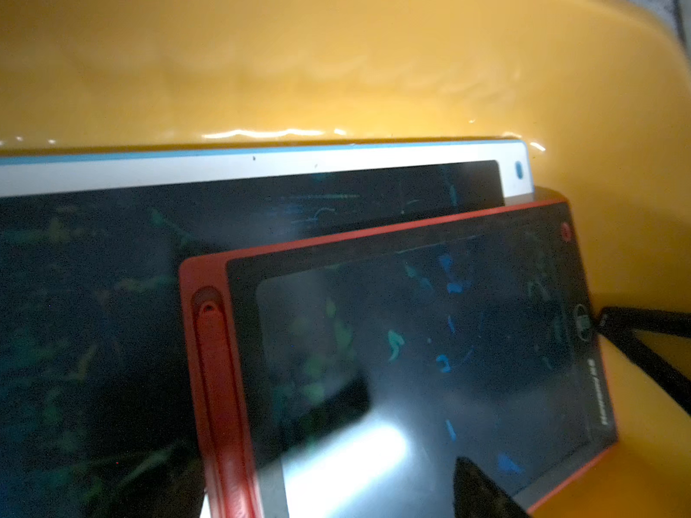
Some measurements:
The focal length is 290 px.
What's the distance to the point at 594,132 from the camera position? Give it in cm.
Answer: The depth is 16.3 centimetres.
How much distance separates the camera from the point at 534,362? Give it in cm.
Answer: 16.9 centimetres or so.
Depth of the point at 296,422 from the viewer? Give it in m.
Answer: That's 0.111 metres.
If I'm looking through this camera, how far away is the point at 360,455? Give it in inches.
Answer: It's about 4.8 inches away.
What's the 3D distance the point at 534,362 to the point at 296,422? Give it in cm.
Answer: About 13.7 centimetres, straight-line.
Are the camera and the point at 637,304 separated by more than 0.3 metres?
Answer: nope
